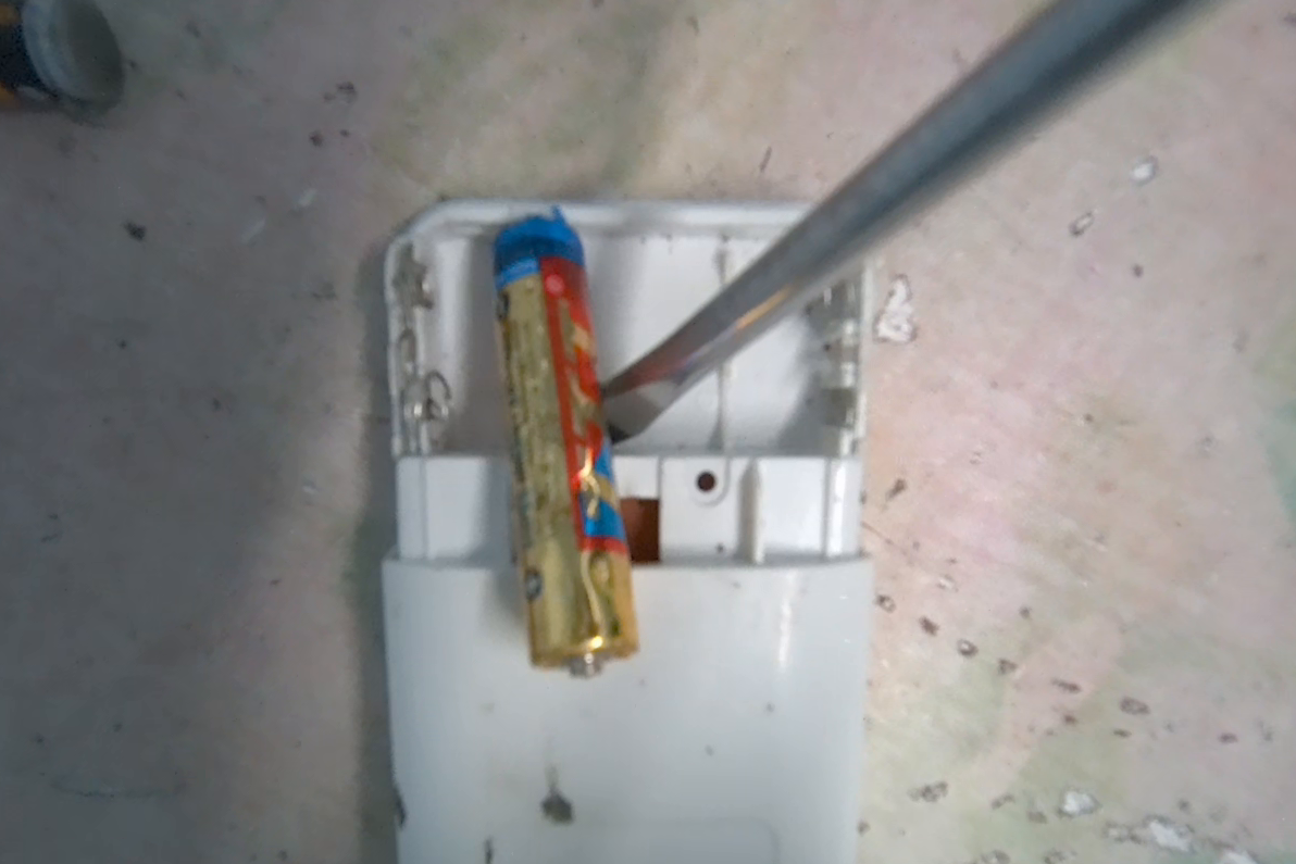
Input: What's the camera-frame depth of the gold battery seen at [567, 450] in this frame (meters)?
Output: 0.07m
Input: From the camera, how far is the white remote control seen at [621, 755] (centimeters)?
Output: 8cm
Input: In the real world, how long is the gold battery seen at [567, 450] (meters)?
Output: 0.04m
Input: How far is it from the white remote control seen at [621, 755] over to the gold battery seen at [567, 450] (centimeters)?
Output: 3cm
